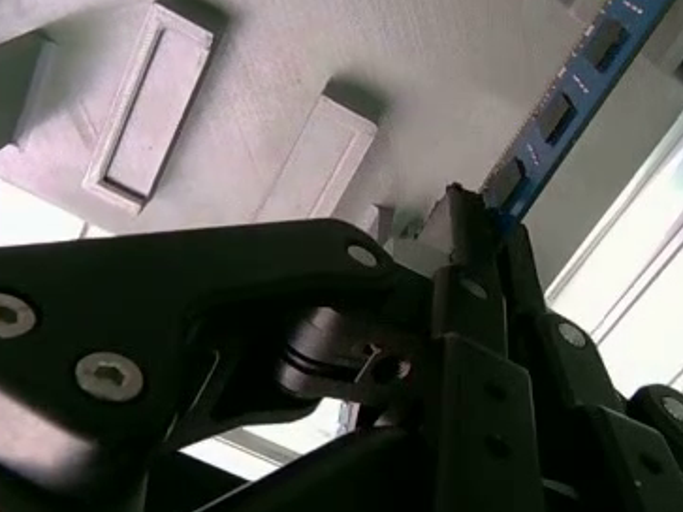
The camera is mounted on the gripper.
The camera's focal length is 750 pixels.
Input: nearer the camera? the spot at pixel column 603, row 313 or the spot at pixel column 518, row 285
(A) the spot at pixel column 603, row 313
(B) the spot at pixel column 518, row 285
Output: B
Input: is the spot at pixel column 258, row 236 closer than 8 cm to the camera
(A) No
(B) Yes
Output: A
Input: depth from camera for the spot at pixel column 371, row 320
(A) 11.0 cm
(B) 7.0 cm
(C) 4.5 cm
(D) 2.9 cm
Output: A
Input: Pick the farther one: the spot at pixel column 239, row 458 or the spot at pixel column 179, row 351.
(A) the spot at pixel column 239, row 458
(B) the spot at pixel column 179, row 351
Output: A
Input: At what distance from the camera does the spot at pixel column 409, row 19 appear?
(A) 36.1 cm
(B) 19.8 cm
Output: B
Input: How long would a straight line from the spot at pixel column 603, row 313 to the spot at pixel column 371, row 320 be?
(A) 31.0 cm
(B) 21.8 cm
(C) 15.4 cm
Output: C
